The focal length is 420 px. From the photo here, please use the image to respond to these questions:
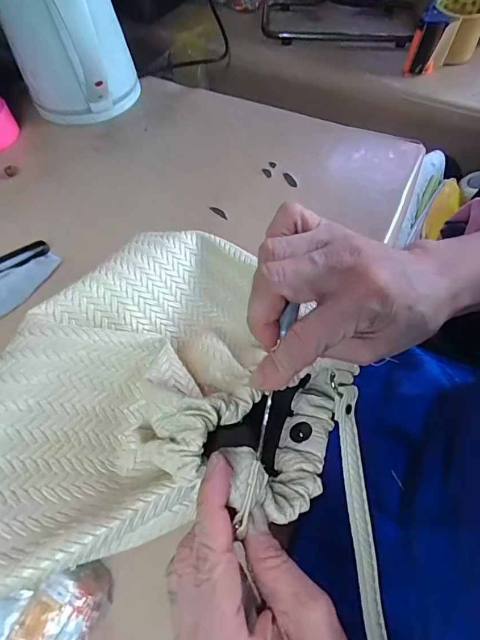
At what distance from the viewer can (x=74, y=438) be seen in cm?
29.0

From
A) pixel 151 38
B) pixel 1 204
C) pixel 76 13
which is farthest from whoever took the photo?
pixel 151 38

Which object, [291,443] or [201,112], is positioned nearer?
[291,443]

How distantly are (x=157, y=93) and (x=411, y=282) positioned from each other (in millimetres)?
559

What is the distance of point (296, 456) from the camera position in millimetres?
299

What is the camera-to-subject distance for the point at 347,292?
0.647 ft

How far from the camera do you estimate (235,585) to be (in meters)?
0.20

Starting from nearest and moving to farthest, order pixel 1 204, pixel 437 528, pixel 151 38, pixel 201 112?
pixel 437 528
pixel 1 204
pixel 201 112
pixel 151 38

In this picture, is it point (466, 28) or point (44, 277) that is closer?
point (44, 277)

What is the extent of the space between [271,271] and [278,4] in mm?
838

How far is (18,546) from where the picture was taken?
247 millimetres

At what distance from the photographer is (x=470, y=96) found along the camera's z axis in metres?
0.60

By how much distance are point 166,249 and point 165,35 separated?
642mm

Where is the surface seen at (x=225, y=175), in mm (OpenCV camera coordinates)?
(-18, -178, 500)

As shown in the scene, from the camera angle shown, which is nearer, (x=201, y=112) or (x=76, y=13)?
(x=76, y=13)

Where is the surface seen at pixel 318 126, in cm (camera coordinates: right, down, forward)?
(10.8, -26.6, 54.6)

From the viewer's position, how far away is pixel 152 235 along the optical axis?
1.274ft

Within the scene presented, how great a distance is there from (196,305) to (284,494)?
0.17 meters

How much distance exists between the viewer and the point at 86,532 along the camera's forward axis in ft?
0.78

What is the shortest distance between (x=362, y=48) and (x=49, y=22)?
0.51 meters

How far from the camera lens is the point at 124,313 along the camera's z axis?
0.34 m

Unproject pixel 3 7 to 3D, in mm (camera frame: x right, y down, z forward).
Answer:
(-282, -373, 485)

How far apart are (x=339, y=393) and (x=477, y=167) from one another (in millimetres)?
535
